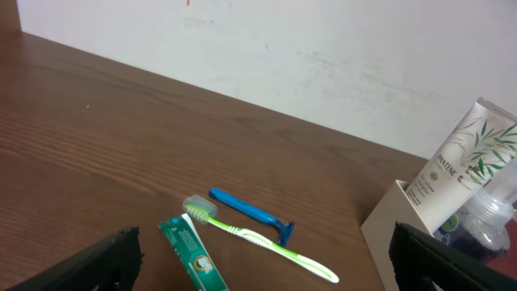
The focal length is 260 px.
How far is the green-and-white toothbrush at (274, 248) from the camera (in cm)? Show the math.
Physical size ~ 18.6 cm
Edge pixels: (184, 206), (338, 278)
Size in the image = sqrt((338 - 184)**2 + (278 - 206)**2) = 170 px
Distance = focal length * physical size / size in the image = 260 * 18.6 / 170 = 28.4 cm
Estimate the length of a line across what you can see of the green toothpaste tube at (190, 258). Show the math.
Physical size ~ 2.4 cm
Edge pixels: (182, 263), (205, 250)
Size in the image = sqrt((205 - 182)**2 + (263 - 250)**2) = 26 px
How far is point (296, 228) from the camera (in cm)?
33.5
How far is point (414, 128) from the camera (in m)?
0.61
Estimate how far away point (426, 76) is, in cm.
55.2
